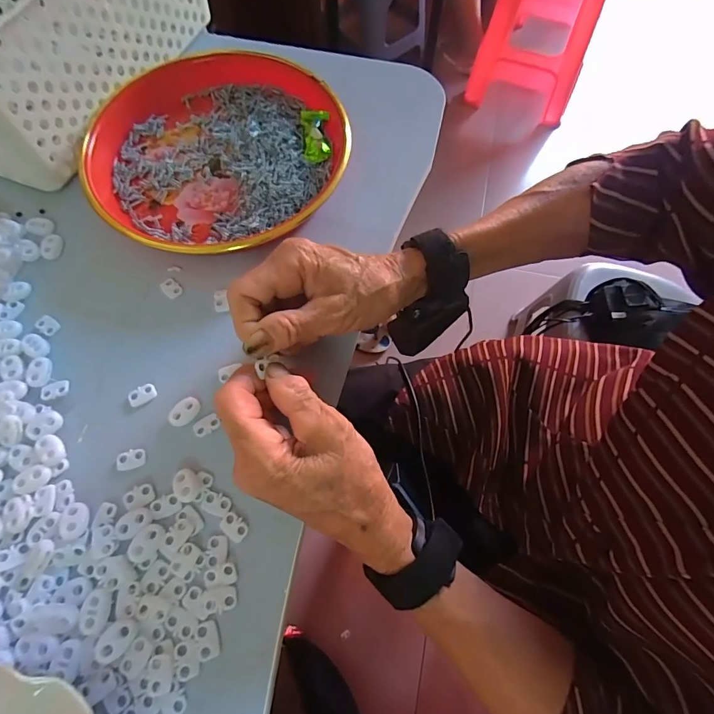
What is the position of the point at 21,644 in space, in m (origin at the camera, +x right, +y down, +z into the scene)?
(-0.181, 0.155, 0.215)

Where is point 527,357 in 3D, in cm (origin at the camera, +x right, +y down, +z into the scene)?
(17.7, 0.0, 40.6)

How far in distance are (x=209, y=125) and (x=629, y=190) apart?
1.167 ft

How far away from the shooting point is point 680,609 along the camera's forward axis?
0.192 m

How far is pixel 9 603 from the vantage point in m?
0.225

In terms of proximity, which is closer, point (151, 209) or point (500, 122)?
point (151, 209)

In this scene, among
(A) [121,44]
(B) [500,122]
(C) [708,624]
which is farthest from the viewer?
(B) [500,122]

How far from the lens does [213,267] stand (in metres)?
0.317

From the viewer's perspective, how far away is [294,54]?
16.47 inches

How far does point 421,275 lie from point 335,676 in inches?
36.04

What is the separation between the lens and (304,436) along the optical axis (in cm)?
21.2

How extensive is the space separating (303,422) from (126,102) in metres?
0.349

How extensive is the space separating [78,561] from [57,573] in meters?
0.013

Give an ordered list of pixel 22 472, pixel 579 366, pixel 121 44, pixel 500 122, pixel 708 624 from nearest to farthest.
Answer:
pixel 708 624 < pixel 22 472 < pixel 579 366 < pixel 121 44 < pixel 500 122

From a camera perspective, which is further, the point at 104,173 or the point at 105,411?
the point at 104,173

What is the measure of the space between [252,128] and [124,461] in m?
0.297

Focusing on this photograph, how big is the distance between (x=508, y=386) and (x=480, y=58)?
1.474 meters

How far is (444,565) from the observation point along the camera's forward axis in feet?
0.740

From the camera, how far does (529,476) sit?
35.9 centimetres

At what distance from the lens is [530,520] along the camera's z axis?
0.338m

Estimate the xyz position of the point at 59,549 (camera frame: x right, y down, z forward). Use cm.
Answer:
(-17.6, 11.4, 23.5)

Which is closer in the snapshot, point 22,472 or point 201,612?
point 201,612

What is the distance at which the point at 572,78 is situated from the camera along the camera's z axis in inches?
51.58
